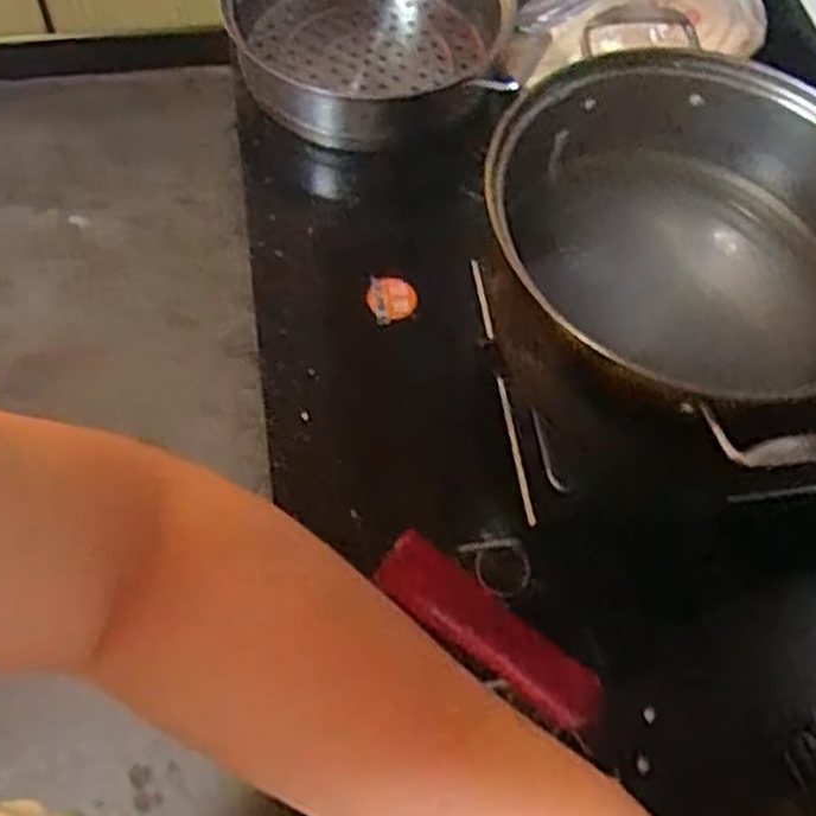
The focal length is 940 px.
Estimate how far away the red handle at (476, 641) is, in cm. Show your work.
Endpoints: (386, 553), (596, 720)
Physical size ≈ 13.6 cm
Apparent size = sqrt((596 - 386)^2 + (720 - 553)^2) = 268 px
Depth = focal length * physical size / apparent size = 940 * 13.6 / 268 = 47.7 cm
